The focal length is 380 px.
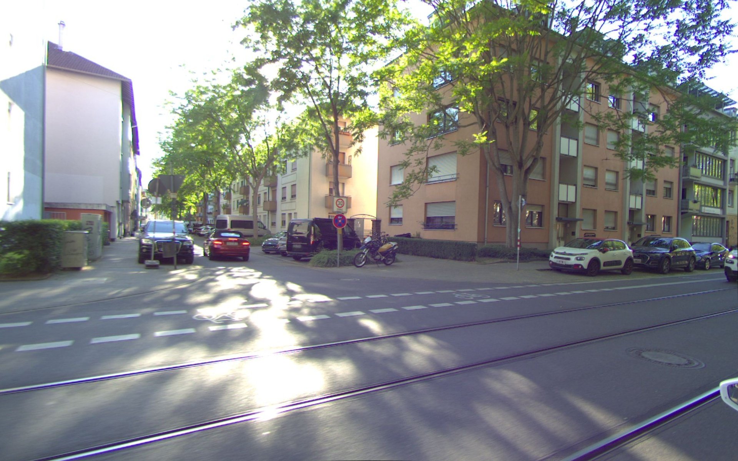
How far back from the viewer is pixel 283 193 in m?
41.7

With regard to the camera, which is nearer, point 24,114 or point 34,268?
point 34,268

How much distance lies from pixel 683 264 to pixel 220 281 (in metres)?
21.3

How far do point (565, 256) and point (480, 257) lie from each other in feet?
12.9

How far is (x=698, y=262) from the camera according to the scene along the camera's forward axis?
20025 mm

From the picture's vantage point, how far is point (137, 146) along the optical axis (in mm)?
52337

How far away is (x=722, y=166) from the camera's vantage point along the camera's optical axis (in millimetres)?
38904

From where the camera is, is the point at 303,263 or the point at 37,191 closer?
the point at 303,263

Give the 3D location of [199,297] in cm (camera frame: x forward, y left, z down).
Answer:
(801, 364, 130)

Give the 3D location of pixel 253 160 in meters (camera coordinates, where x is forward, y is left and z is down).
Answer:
(31.42, 9.86, -5.77)

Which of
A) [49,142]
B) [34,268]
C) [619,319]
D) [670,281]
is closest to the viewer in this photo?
[619,319]

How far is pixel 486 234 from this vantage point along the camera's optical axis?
849 inches

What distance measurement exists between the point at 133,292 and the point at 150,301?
1125mm

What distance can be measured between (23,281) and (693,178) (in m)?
46.9

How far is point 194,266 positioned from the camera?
13.5 metres

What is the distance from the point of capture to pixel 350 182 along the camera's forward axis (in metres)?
36.7

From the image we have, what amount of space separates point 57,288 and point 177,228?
461 cm

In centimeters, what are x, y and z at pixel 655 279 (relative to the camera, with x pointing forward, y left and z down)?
(1285, -961, 151)

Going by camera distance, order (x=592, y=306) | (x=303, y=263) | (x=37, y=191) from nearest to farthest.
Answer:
(x=592, y=306)
(x=303, y=263)
(x=37, y=191)

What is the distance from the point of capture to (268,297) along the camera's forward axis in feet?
26.0

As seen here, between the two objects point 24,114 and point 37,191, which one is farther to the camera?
point 37,191

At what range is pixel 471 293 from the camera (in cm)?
910

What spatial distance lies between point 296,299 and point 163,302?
8.35 feet
